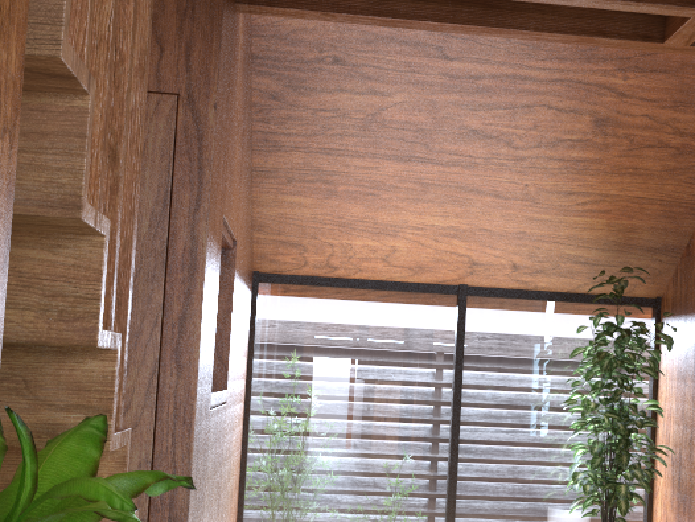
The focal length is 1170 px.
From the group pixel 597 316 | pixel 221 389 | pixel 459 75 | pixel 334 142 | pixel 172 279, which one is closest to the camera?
pixel 172 279

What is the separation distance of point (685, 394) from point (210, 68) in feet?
11.8

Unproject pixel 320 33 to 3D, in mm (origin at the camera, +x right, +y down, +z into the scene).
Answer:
(-115, -1001, 5244)

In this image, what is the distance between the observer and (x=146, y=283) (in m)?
3.68

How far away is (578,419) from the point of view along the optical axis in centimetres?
622

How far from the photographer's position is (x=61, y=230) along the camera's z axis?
1868 millimetres

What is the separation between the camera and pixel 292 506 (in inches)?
260

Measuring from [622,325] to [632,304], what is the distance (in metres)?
0.50

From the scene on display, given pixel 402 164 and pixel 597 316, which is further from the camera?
pixel 597 316

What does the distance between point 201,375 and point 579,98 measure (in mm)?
2578

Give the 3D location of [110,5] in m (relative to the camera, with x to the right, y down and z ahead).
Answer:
(-0.40, -0.43, 2.05)

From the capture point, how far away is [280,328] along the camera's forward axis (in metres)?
6.70

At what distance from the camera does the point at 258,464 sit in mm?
6626

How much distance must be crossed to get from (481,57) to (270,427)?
2.52 m

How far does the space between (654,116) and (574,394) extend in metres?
1.68

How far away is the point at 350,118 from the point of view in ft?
18.6

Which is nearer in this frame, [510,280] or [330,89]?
[330,89]

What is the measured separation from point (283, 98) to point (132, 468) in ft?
7.97

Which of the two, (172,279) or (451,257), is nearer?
(172,279)

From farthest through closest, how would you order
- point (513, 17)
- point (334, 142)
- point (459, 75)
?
point (334, 142), point (459, 75), point (513, 17)

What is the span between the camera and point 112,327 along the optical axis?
2.23m

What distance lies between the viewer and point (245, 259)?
5.81 meters

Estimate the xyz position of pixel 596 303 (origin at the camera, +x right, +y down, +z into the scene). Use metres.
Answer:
(1.46, 0.25, 6.76)
